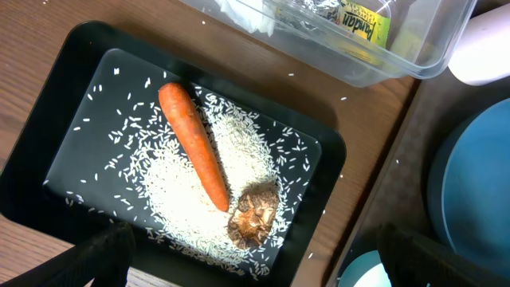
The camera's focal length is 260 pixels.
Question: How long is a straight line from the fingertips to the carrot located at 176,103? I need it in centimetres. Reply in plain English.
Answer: 17.7 cm away.

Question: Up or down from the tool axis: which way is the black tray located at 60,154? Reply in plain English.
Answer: Go down.

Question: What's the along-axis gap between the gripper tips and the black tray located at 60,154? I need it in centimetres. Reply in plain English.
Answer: Close to 15.4 cm.

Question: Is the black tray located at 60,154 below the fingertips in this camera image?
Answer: No.

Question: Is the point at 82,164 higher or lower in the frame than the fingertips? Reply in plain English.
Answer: The point at 82,164 is higher in the frame.

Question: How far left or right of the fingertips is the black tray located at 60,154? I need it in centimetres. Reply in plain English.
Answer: 19.5 cm to the left, approximately.

